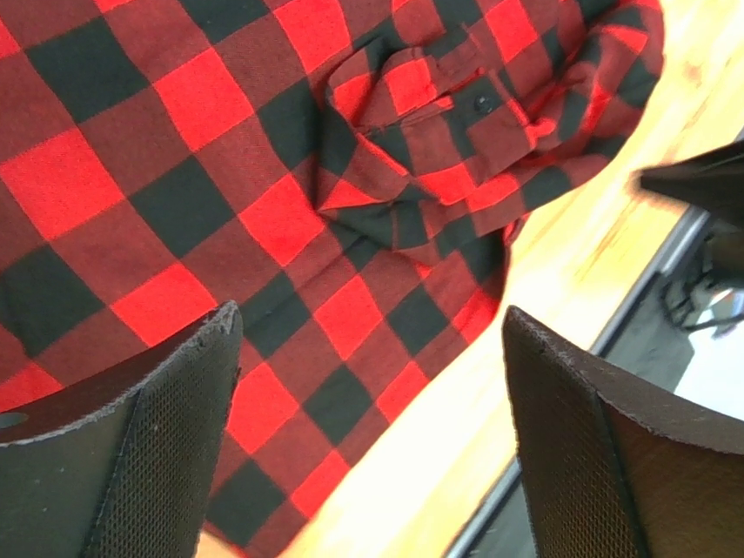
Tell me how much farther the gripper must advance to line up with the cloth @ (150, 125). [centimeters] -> 14.9 cm
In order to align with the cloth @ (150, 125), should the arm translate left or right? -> Left
